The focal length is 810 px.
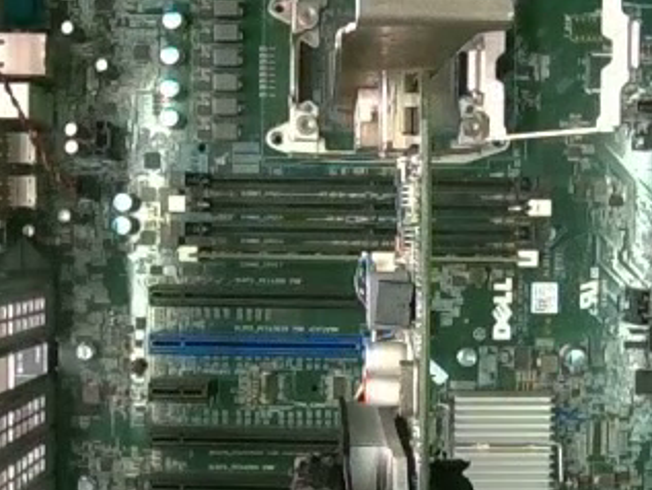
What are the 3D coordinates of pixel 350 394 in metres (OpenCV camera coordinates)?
(0.011, 0.063, 0.343)

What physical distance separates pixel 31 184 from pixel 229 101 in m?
0.087

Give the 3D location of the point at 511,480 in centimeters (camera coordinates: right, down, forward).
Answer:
(7.8, 9.9, 33.7)

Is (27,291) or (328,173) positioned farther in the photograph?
(328,173)

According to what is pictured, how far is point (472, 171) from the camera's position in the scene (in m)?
0.340

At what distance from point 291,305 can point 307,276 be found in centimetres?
1.4

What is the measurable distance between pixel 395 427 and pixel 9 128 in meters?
0.240

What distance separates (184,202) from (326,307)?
7.3 cm

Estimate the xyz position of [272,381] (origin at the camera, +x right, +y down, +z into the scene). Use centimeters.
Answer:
(-2.3, 5.8, 34.4)

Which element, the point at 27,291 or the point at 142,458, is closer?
the point at 27,291

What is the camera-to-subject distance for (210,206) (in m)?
0.341

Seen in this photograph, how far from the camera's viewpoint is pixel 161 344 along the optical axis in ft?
1.115

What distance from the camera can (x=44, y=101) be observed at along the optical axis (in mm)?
331

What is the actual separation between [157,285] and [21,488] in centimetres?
9.5

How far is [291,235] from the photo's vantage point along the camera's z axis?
1.120ft

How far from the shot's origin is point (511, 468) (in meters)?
0.337

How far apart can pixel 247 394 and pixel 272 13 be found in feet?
0.529

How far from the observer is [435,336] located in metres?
0.342

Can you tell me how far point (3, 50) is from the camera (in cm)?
31.7

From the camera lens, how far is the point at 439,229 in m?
0.340
